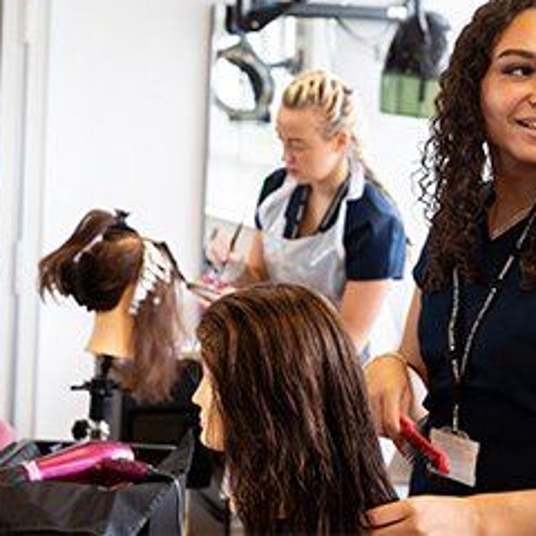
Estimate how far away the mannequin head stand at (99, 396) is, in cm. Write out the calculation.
Opposite edges: (95, 355), (98, 438)
Real size ≈ 18.3 cm
Size in pixels = √((98 - 95)² + (438 - 355)²) = 83 px
Focal length ≈ 980 px
Distance from the camera = focal length · real size / size in pixels = 980 · 18.3 / 83 = 216.1 cm
